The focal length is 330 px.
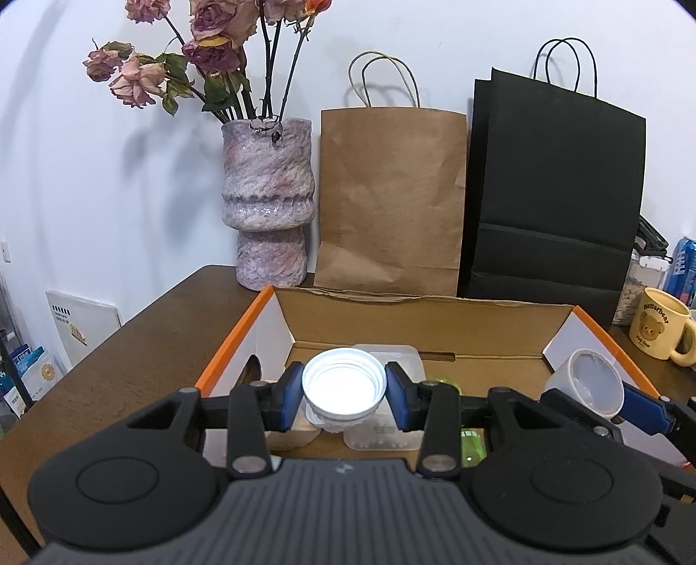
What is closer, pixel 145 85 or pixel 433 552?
pixel 433 552

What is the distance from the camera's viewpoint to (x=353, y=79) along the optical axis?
41.8 centimetres

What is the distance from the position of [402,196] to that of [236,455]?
15.90 inches

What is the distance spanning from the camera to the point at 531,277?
38.1 cm

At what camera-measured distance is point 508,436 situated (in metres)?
0.067

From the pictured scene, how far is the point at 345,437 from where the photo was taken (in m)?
0.214

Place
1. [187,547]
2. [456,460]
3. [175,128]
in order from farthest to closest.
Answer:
1. [175,128]
2. [456,460]
3. [187,547]

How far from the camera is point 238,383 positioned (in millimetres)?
216

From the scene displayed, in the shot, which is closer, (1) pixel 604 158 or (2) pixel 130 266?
(1) pixel 604 158

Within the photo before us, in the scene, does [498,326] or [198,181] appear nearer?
[498,326]

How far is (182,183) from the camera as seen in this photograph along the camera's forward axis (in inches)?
21.21

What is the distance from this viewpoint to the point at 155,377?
10.90 inches

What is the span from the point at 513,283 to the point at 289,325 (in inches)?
11.38

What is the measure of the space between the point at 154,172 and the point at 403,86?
19.39 inches

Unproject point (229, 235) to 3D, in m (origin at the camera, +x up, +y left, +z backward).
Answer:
(0.101, 0.212, -0.563)

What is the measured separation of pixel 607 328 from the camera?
37.9 centimetres

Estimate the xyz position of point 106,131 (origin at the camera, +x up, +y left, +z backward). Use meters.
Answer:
(0.356, 0.534, -0.513)

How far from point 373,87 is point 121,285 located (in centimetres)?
71.5

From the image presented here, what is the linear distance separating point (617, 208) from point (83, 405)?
0.669m

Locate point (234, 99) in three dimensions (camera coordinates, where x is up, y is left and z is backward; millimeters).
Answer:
(254, 148, -360)

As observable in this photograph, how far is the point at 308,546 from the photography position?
0.039 m

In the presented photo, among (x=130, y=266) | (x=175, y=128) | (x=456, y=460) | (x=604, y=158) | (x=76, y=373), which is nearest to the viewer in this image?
(x=456, y=460)

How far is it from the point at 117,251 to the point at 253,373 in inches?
24.92
